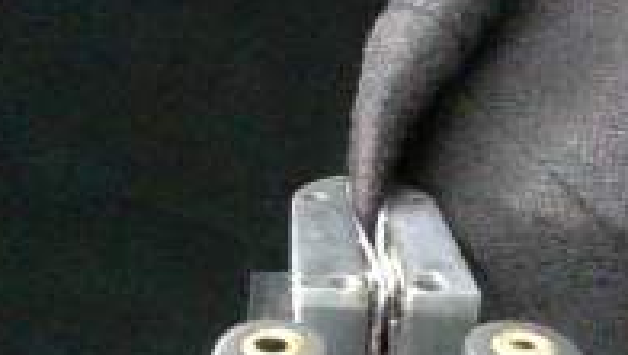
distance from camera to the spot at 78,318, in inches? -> 48.8in
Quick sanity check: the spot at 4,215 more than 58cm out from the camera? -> yes
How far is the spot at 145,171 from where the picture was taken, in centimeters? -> 122.2cm
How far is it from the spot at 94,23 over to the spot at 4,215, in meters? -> 0.351m
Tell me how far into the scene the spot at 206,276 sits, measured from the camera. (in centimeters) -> 132.2cm
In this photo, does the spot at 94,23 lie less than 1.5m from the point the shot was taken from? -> yes
